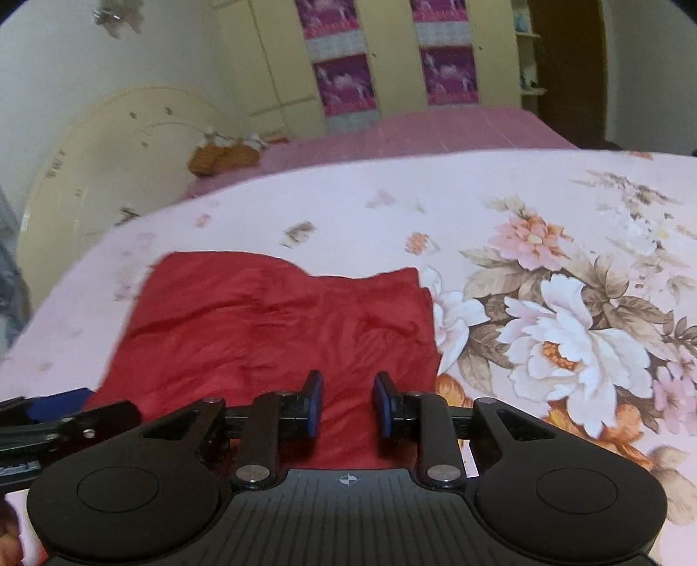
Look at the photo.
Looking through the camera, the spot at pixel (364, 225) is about 1.2 feet away.
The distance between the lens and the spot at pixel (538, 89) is 6.2 feet.
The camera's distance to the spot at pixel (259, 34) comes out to 5.3 feet.
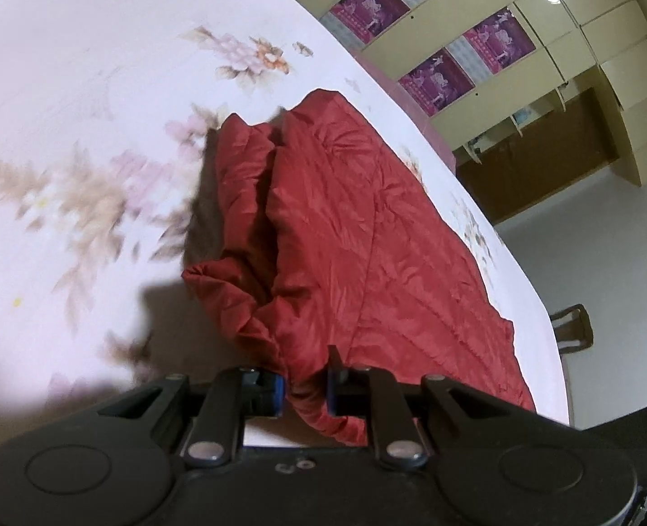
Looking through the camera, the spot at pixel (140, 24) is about 0.7 feet away.
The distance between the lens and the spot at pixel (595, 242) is 7.4 feet.
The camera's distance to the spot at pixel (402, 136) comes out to 1.9 feet.
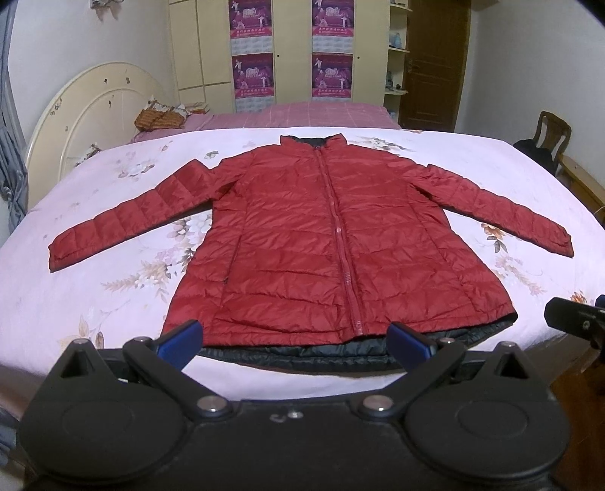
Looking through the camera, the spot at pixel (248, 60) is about 7.0 feet away.
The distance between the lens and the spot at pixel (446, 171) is 2.0 feet.
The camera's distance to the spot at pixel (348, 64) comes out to 7.2 feet.
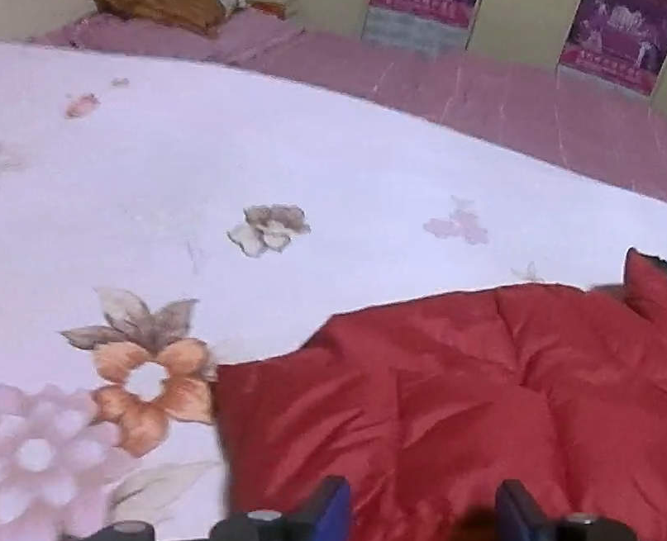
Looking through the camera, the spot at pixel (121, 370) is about 0.8 feet away.
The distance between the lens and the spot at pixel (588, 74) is 7.0 feet.
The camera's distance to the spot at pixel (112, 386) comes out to 0.7 feet.
